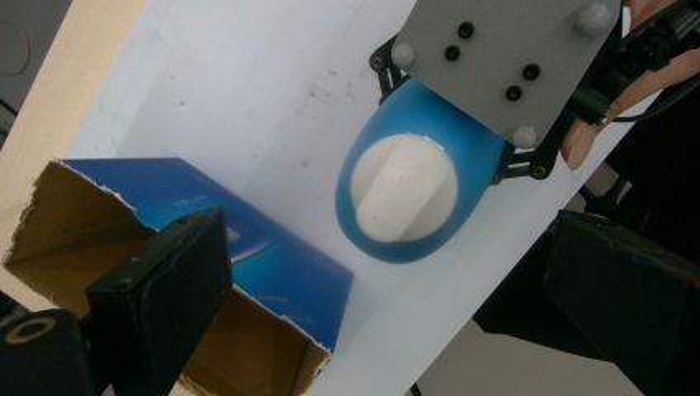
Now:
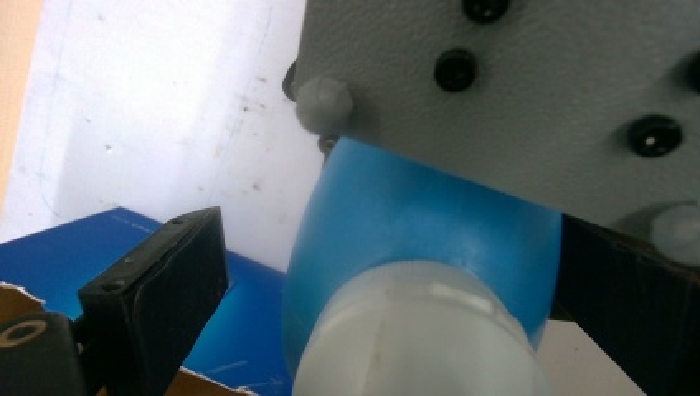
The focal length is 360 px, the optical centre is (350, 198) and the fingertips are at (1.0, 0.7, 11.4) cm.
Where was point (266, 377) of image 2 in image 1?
[302, 315]
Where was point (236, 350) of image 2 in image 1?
[280, 289]
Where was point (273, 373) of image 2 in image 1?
[307, 314]
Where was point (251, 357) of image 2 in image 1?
[290, 298]
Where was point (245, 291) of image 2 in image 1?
[283, 249]
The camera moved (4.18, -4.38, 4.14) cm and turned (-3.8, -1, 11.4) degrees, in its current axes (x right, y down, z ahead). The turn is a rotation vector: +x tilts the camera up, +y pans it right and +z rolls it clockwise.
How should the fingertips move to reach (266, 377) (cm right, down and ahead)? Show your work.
In image 1: (302, 315)
Lens distortion: small
Without the rotation = (302, 315) rotated by (3.8, 1, -11.4) degrees = (330, 295)
Disparity in y = 295 - 377 = -82 px
Pixels from centre = 295 - 198 = 97 px
Depth = (focal length * move down - pixels from centre * move ahead) / disparity = (360 * (-4.38) - 97 * 4.14) / (-82) = (-1576.8 - 401.58) / (-82) = -1978.38 / (-82) = 24.1 cm
Right of the camera = (x - centre x) * depth / focal length = (266 - 350) * 24.1 / 360 = -5.6 cm
Down from the camera = (y - centre y) * depth / focal length = (377 - 198) * 24.1 / 360 = 12.0 cm
Offset = (right, down, depth) - fingertips = (-5.6, 12.0, 24.1) - (1.0, 0.7, 11.4) = (-6.6, 11.3, 12.7) cm
Between the fingers? no
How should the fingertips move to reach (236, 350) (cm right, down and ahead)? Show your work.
In image 1: (280, 289)
Lens distortion: small
Without the rotation = (280, 289) rotated by (3.8, 1, -11.4) degrees = (304, 275)
Disparity in y = 275 - 350 = -75 px
Pixels from centre = 275 - 198 = 77 px
Depth = (focal length * move down - pixels from centre * move ahead) / disparity = (360 * (-4.38) - 77 * 4.14) / (-75) = (-1576.8 - 318.78) / (-75) = -1895.58 / (-75) = 25.3 cm
Right of the camera = (x - centre x) * depth / focal length = (236 - 350) * 25.3 / 360 = -8.0 cm
Down from the camera = (y - centre y) * depth / focal length = (350 - 198) * 25.3 / 360 = 10.7 cm
Offset = (right, down, depth) - fingertips = (-8.0, 10.7, 25.3) - (1.0, 0.7, 11.4) = (-9.0, 10.0, 13.9) cm
Between the fingers? no
